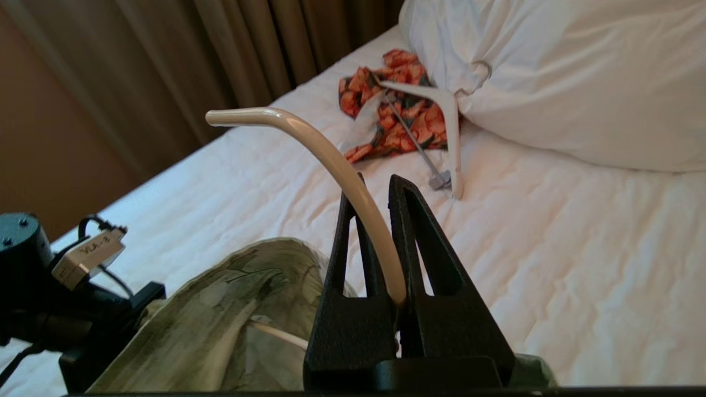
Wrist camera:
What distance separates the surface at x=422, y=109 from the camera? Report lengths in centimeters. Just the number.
89
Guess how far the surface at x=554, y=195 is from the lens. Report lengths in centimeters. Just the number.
71
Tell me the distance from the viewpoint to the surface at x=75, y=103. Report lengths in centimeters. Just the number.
134
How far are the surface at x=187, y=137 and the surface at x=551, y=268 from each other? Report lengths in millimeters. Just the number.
1618
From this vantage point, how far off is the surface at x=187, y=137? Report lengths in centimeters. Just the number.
169
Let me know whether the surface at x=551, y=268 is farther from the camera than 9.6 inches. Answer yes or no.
yes
